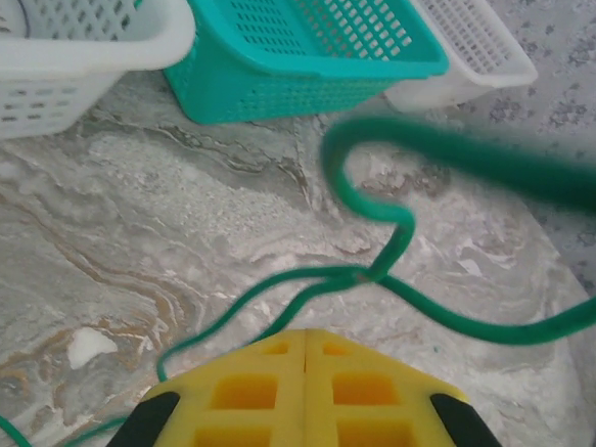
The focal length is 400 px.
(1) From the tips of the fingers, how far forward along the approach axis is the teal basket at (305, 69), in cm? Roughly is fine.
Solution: 17
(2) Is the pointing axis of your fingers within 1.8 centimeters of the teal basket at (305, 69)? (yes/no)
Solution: no
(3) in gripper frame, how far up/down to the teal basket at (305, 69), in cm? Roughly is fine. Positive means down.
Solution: -4
